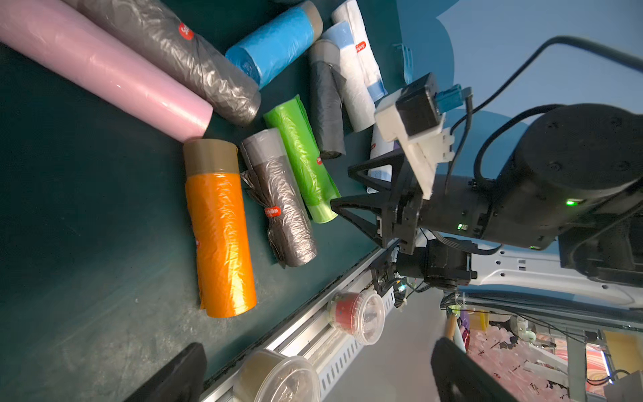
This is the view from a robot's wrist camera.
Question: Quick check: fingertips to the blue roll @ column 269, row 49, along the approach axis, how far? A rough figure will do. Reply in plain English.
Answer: 223 mm.

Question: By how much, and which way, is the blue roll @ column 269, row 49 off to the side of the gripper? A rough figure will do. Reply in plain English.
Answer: 51 mm left or so.

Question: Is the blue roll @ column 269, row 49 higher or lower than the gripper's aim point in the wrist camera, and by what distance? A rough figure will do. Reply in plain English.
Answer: Looks like 127 mm up.

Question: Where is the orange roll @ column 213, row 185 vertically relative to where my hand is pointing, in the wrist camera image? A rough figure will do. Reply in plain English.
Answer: Move 22 mm up.

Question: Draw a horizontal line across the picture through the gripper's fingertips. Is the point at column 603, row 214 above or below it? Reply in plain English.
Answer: The point at column 603, row 214 appears above the gripper's fingertips in the picture.

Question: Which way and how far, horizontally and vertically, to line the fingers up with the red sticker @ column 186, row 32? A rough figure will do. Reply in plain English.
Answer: Slide 105 mm left and 129 mm up.

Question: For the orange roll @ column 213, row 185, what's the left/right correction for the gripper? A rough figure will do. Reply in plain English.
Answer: Close to 90 mm left.

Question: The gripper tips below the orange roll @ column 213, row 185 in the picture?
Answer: Yes.

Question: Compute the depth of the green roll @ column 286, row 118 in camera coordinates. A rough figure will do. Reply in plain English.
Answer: Maybe 256 mm.

